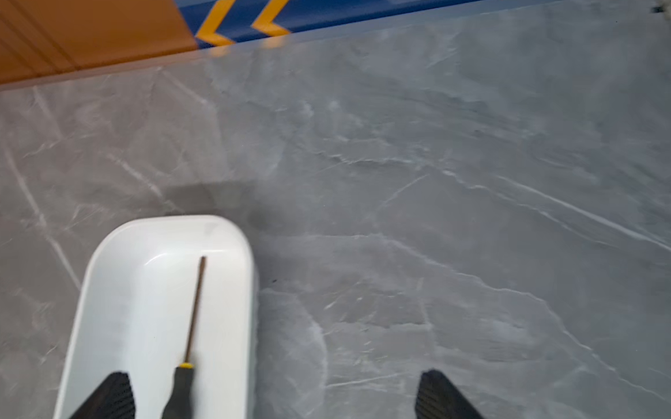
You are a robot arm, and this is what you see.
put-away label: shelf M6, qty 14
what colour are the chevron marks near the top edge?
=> yellow-orange
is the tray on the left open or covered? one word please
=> open
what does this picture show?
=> a grey marbled surface seen from above, with a white tray holding a thin rod with a dark end at the lower left, and an orange and blue strip along the top.
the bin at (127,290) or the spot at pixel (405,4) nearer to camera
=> the bin at (127,290)
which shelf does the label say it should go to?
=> the label says it should go to shelf M6.
